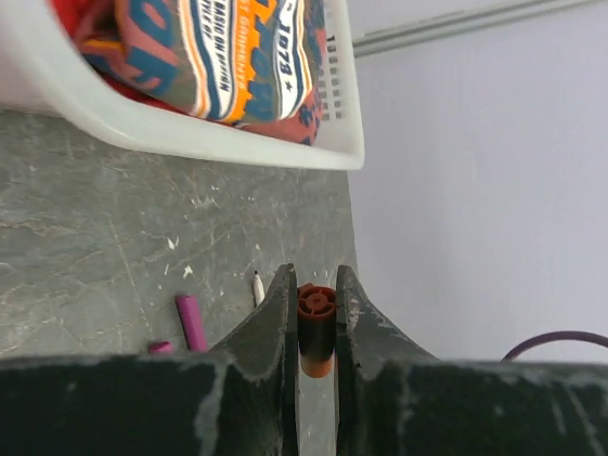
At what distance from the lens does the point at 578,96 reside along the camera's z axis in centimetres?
66.2

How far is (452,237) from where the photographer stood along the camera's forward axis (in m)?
0.74

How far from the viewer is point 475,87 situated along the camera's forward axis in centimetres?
72.0

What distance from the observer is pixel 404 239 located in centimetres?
77.1

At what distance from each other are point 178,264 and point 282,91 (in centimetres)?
13.4

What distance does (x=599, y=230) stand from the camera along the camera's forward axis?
2.163 ft

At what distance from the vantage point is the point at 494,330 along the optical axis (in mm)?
726

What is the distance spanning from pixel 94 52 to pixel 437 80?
697 millimetres

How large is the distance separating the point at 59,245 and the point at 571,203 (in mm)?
730

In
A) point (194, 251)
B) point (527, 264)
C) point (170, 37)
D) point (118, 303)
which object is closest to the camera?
point (170, 37)

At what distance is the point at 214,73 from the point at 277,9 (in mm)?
77

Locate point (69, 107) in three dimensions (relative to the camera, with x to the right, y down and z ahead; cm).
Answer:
(-5.3, -2.7, 9.8)

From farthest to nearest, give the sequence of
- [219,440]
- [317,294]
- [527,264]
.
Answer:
[527,264], [317,294], [219,440]

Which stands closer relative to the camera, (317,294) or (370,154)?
(317,294)

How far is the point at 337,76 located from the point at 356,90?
2.3 centimetres

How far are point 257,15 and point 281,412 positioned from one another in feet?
0.71

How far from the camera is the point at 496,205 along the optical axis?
2.344 feet

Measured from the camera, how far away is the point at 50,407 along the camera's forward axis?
0.110 feet

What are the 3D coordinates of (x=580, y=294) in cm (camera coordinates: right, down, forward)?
(45.8, 11.0, 67.4)

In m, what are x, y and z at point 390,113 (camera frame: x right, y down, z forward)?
(0.162, -0.214, 0.774)

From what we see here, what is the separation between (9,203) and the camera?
18.7 centimetres

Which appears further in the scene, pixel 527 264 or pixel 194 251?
pixel 527 264
